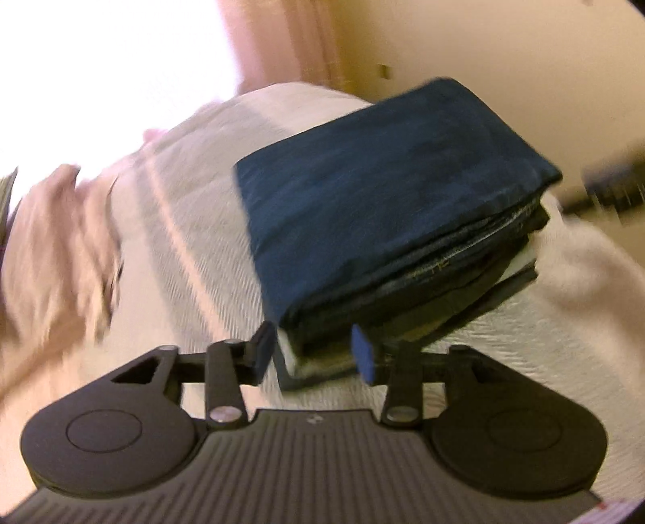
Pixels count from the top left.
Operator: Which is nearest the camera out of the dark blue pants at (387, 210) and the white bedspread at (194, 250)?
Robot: dark blue pants
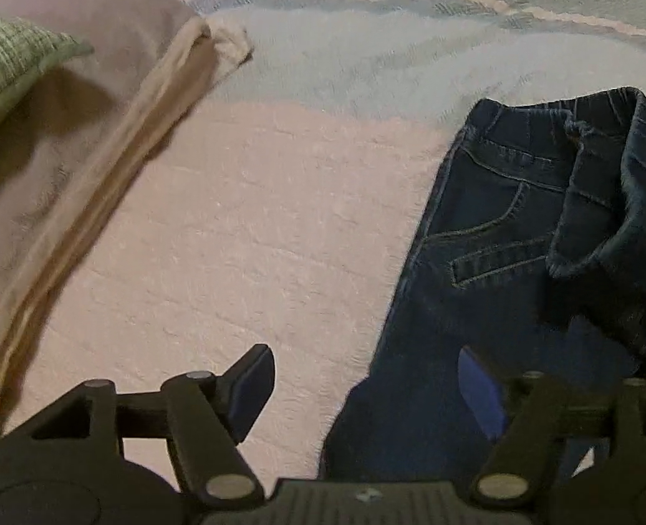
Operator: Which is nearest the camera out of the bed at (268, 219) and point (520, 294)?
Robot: point (520, 294)
